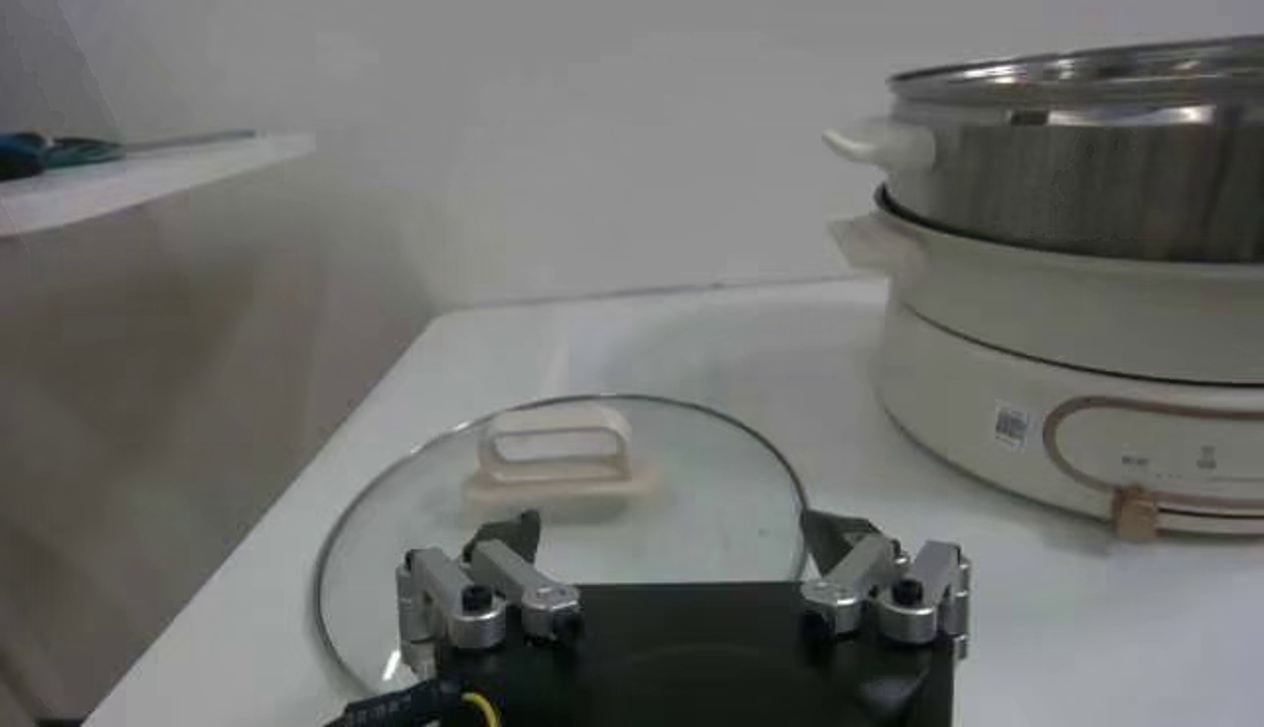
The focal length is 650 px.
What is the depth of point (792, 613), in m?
0.156
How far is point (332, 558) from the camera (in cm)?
37.4
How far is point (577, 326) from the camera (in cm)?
66.9
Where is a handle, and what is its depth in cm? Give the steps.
Position in the image: (893, 145)
Edge pixels: (826, 145), (935, 145)
Size in the image = 935 - 826 = 109 px
Real size ≈ 6.1 cm
Depth = focal length * real size / size in the image = 650 * 6.1 / 109 = 36.4 cm
